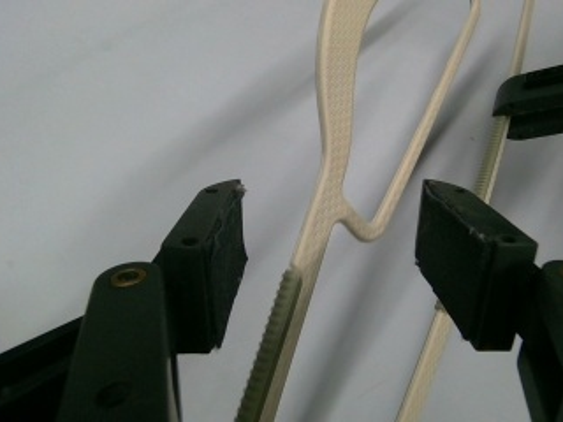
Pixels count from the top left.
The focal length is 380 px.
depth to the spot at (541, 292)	7 cm
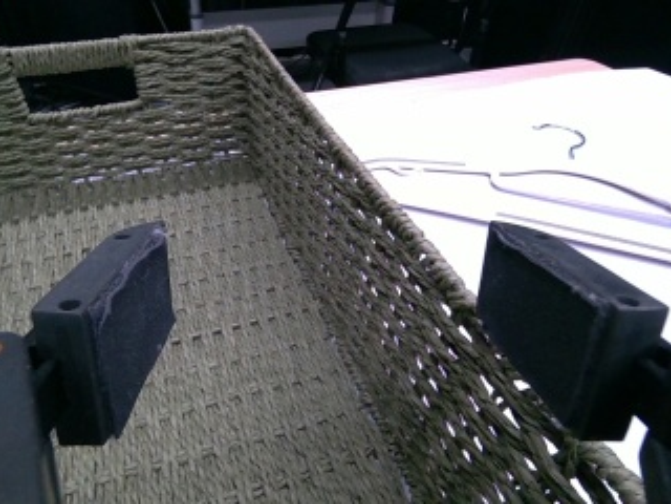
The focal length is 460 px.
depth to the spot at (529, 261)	9 cm
